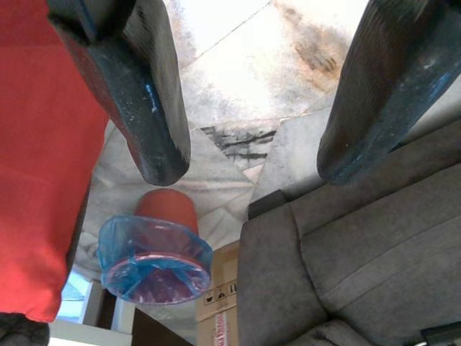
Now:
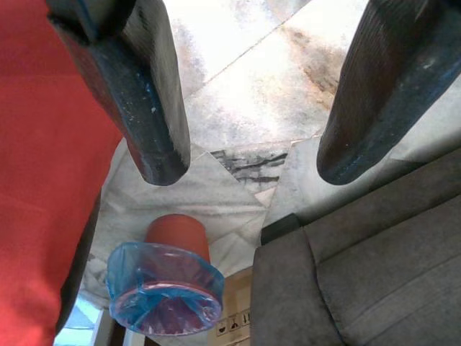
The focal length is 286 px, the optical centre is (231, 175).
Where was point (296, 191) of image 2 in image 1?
[283, 168]
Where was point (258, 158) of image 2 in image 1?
[247, 135]
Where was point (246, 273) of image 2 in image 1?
[233, 246]
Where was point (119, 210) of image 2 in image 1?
[108, 184]
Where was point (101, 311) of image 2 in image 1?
[90, 283]
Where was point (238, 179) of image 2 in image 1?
[227, 156]
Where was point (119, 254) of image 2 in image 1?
[110, 227]
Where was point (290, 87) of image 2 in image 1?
[281, 64]
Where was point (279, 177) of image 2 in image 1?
[267, 154]
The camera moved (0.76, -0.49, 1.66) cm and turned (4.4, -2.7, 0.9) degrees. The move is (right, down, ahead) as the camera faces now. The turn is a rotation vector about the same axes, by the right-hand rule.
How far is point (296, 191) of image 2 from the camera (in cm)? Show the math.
Same point in image 1: (283, 168)
Lens distortion: small
Corrected for the turn = (283, 168) rotated by (-4.4, 2.7, -0.9) degrees = (297, 189)
Parallax in y = 189 - 191 = -2 px, too small to triangulate
Estimated depth ~ 85.5 cm
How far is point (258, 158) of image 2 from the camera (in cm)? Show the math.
Same point in image 1: (247, 135)
Lens distortion: small
Corrected for the turn = (247, 135) rotated by (-4.4, 2.7, -0.9) degrees = (260, 157)
Parallax in x = 260 - 258 = 2 px, too small to triangulate
Estimated depth ~ 77.5 cm
